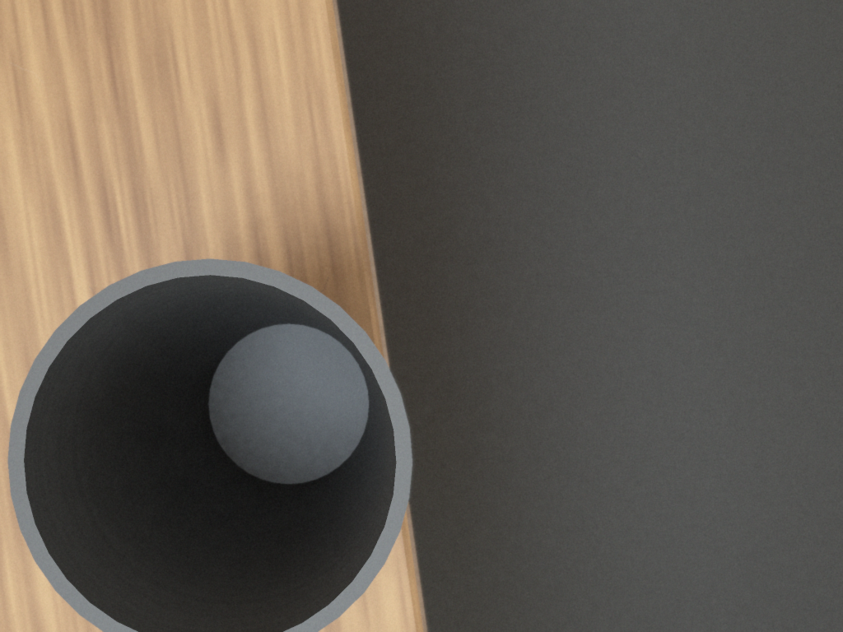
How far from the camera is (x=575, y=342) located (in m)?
1.001

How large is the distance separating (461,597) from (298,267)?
0.773m

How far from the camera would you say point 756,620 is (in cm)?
100.3

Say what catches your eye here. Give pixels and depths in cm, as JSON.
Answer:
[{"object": "cup", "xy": [210, 454], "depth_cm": 28.0}]

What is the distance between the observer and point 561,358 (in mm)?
1001

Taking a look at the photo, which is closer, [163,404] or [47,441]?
[47,441]

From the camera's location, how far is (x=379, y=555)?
0.185 m

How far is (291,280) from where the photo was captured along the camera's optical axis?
7.28 inches

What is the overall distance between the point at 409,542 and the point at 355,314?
2.72 inches

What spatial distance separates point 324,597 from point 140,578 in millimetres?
41

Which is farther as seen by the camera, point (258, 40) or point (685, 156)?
point (685, 156)

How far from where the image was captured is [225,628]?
0.635ft

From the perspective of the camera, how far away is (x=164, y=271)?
18.5 cm

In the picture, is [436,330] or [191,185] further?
[436,330]

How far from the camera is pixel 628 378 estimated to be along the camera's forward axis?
1.001 m

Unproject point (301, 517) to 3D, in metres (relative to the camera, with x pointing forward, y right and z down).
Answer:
(0.257, -0.031, 0.051)

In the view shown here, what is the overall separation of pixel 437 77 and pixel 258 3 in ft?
2.370

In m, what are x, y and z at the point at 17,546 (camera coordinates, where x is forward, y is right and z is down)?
(0.296, -0.119, 0.068)
